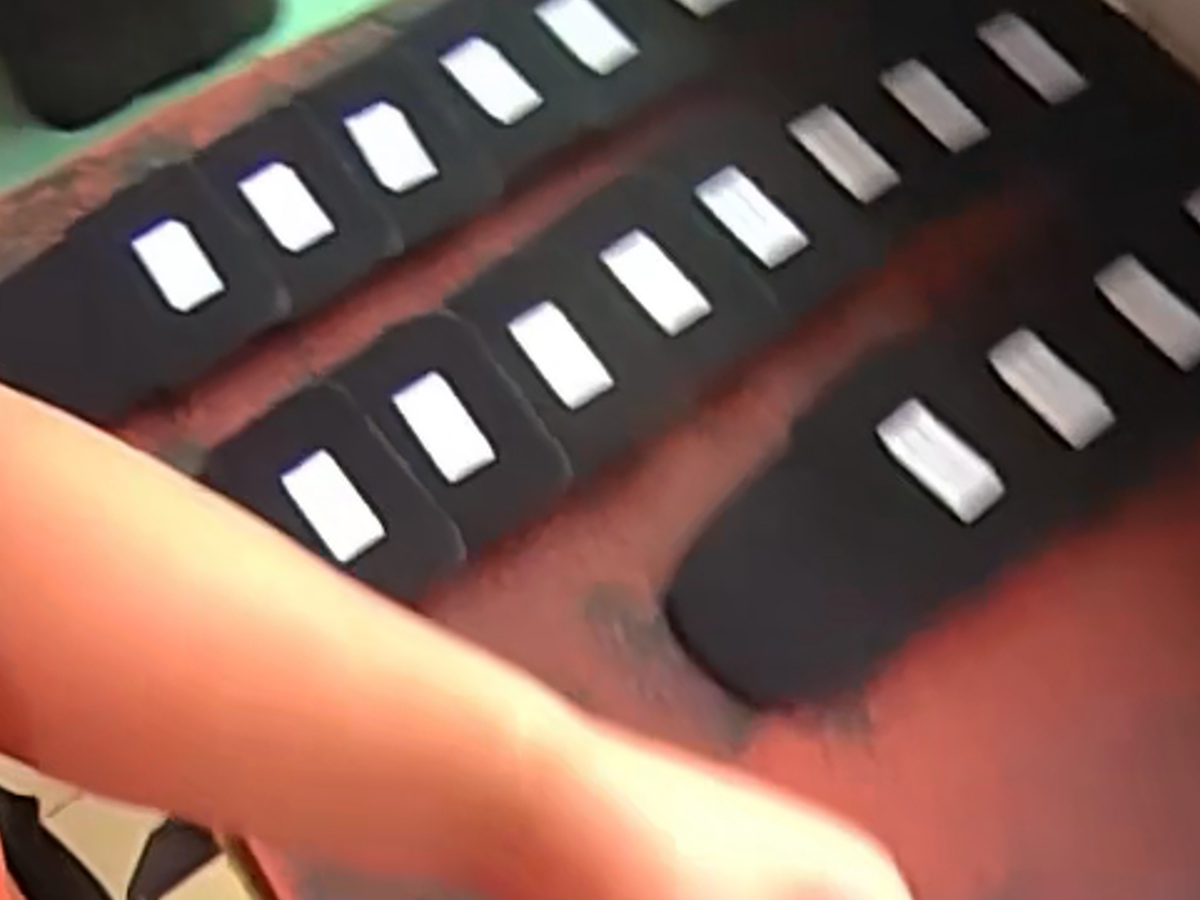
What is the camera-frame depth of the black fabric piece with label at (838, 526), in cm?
53.2
